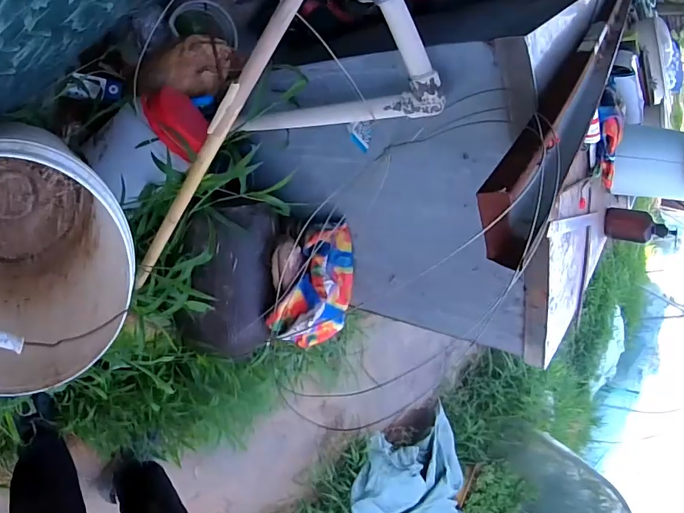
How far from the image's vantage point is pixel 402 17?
0.537m

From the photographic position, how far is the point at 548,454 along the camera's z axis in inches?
74.90

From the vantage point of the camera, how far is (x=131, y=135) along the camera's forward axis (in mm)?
711

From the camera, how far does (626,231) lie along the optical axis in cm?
95.6

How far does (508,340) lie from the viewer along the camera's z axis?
31.51 inches

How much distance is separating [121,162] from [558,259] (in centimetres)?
71.1

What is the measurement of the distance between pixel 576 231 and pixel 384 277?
1.245ft

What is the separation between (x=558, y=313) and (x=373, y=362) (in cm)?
93.6

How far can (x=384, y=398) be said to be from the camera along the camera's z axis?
1726mm

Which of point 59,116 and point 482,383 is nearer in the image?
point 59,116

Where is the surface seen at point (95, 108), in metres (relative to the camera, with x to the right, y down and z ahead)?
(-0.429, -0.269, 0.744)

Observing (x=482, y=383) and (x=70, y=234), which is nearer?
(x=70, y=234)

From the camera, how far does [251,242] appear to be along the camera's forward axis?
35.24 inches

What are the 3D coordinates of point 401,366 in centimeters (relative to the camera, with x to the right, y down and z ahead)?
(23.0, 40.0, 174.1)

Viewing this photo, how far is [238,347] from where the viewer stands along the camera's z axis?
959mm

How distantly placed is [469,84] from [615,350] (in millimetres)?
3191

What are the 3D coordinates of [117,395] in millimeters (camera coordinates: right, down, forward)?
(-447, 293, 877)

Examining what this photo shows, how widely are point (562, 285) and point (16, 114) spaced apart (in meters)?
0.945

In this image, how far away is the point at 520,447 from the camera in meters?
2.033

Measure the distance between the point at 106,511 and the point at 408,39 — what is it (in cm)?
121.7
